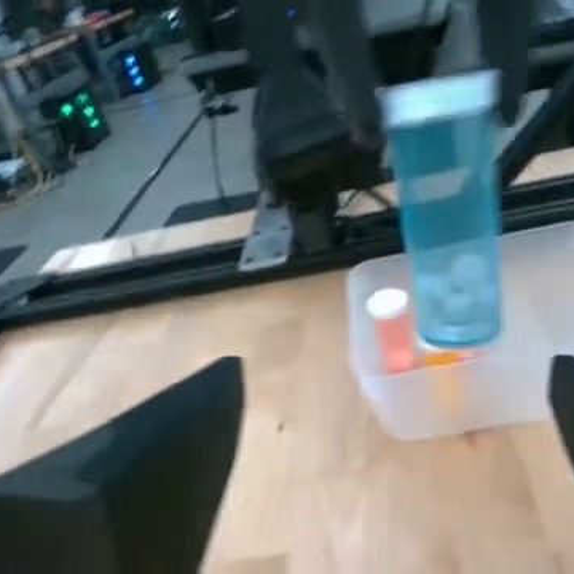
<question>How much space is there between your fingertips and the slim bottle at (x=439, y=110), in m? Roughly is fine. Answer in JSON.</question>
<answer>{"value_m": 0.06}</answer>
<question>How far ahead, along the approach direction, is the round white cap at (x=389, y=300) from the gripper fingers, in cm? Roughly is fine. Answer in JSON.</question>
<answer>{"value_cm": 23}</answer>
